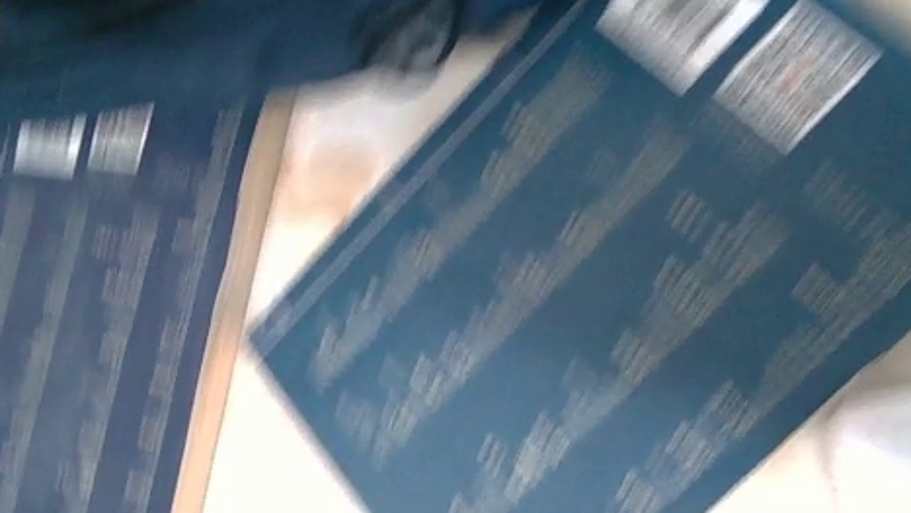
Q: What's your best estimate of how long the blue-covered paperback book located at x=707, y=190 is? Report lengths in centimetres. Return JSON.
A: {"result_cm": 18.5}
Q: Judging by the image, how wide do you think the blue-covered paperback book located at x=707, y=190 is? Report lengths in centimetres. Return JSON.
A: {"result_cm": 12.6}
